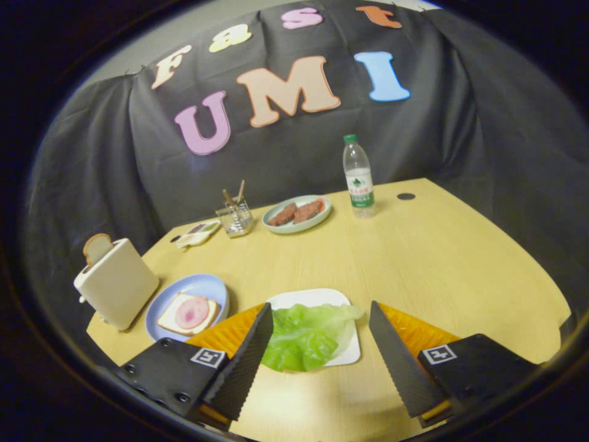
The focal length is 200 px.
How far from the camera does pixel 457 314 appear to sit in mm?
171

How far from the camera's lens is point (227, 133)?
787 mm

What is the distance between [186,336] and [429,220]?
1.899ft

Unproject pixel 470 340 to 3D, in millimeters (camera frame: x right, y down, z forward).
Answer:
(80, 65, 49)

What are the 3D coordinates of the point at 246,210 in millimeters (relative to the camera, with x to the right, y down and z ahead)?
(-157, -40, 639)

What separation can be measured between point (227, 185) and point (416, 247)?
82.7 cm

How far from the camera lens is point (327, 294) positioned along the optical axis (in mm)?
281

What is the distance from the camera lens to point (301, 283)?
0.341m

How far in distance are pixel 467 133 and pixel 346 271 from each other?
0.824 m

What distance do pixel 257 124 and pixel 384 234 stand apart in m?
0.710

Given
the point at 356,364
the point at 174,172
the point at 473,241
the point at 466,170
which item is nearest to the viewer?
the point at 356,364

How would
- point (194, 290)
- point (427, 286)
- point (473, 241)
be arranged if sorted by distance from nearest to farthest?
1. point (427, 286)
2. point (473, 241)
3. point (194, 290)

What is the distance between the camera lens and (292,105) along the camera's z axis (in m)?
0.694

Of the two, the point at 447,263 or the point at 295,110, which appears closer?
the point at 447,263

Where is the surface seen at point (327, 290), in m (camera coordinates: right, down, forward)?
(0.048, 0.120, 0.287)

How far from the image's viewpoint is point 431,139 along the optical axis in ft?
1.981

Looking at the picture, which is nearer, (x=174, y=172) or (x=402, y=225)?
(x=402, y=225)

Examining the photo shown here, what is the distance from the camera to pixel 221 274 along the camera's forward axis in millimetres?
437

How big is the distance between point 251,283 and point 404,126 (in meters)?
0.803

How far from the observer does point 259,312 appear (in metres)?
0.124

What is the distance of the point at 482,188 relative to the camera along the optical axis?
574mm

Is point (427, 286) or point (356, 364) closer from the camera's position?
point (356, 364)

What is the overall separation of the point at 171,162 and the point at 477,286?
1214 mm
